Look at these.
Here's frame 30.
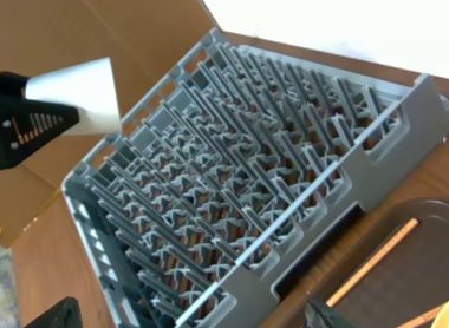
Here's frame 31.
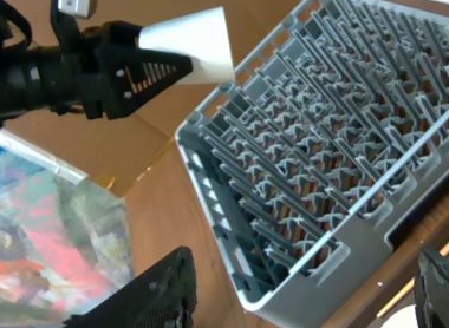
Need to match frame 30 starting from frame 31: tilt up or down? up
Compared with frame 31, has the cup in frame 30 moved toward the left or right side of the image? left
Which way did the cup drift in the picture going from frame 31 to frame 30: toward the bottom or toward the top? toward the bottom
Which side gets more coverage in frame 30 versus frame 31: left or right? right
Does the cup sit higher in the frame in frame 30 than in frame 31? no
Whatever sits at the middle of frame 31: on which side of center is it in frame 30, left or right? left
